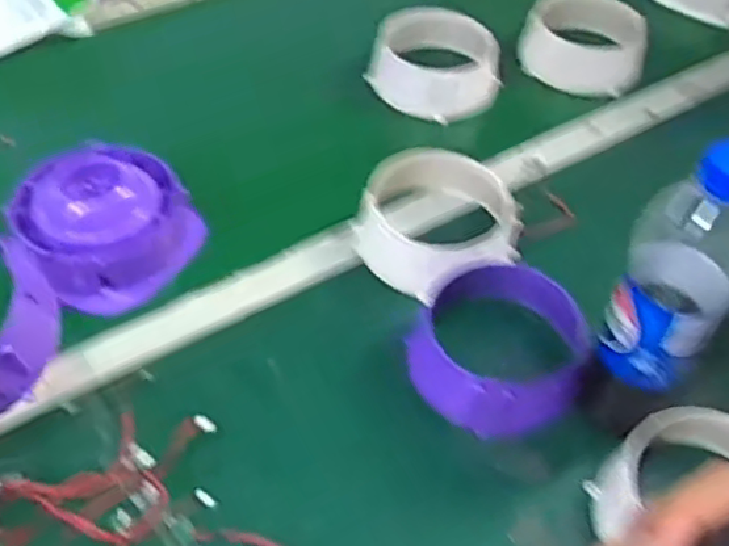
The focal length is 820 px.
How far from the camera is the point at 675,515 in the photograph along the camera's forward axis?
0.860 feet

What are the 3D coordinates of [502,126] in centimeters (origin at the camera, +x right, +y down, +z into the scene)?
(15.4, -16.4, 91.0)

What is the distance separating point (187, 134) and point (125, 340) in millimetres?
449

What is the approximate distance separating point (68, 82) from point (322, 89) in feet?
1.067

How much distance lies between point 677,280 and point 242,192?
2.048ft

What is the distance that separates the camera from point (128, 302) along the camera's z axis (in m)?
0.656

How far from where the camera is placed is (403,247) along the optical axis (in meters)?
0.632

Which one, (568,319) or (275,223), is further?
(275,223)

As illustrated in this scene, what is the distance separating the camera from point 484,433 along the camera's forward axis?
55.9 cm

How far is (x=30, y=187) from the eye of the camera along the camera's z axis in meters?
0.655

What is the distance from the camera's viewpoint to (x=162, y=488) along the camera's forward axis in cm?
53.0

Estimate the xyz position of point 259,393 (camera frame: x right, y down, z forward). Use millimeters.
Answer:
(-74, 85, 577)

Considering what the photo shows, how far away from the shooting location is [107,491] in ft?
1.728

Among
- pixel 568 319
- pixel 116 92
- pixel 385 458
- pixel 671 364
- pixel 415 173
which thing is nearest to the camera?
pixel 671 364

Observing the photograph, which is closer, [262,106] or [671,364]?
[671,364]

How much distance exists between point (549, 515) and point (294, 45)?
1.910 feet

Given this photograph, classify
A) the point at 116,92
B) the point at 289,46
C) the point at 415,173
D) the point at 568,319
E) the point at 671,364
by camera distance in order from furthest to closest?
the point at 116,92 > the point at 289,46 > the point at 415,173 > the point at 568,319 > the point at 671,364

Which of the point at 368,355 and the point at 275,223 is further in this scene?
the point at 275,223

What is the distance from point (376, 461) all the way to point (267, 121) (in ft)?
1.714

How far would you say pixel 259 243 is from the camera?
3.429 feet

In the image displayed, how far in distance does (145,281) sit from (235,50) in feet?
1.223

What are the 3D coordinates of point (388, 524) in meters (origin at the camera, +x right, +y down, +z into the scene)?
(0.015, 0.159, 0.515)

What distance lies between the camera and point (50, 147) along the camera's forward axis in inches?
40.68
